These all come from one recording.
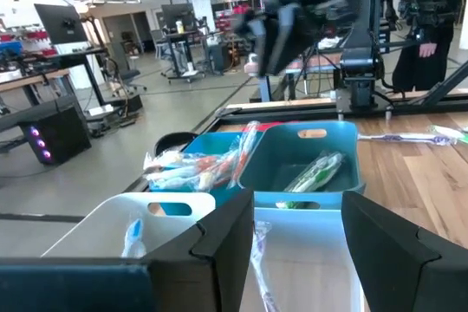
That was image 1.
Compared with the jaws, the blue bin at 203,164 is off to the left.
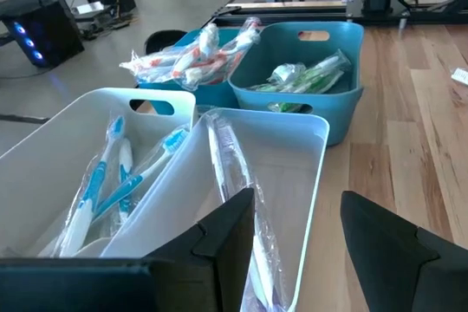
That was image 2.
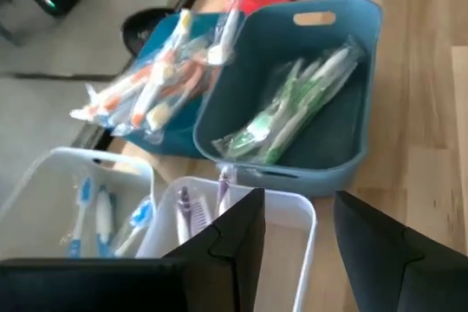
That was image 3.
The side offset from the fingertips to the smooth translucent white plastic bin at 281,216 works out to 4mm to the left.
